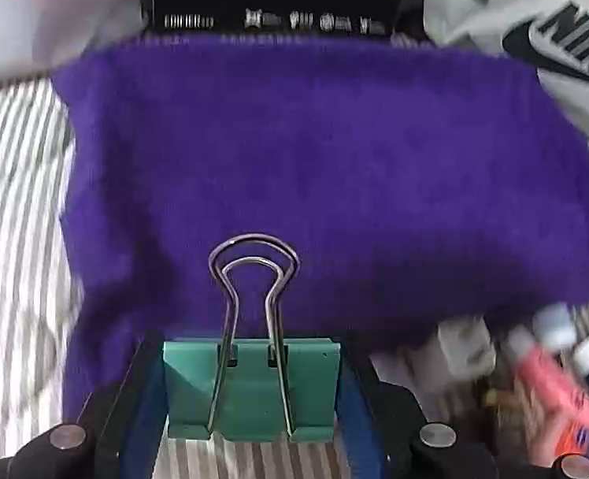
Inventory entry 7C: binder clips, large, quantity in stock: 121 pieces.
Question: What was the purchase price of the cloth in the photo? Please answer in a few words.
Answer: The photo cannot show that.

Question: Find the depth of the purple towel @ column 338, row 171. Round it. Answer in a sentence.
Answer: The purple towel @ column 338, row 171 has a depth from the camera of 29 centimeters.

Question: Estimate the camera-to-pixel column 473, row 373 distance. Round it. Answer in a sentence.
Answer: In this image, the depth of pixel column 473, row 373 is roughly 20 centimeters.

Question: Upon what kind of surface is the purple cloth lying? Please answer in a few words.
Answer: On a striped fabric surface.

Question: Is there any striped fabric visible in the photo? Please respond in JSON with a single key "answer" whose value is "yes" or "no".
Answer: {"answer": "yes"}

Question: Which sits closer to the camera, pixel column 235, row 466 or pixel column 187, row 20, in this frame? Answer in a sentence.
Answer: Of pixel column 235, row 466 and pixel column 187, row 20, the lower depth value goes to pixel column 235, row 466.

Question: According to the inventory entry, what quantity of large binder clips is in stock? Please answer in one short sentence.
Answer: The quantity in stock is 121 pieces.

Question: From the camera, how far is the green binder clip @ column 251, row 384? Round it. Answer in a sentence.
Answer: Looking through the camera, the green binder clip @ column 251, row 384 is about 11 centimeters away.

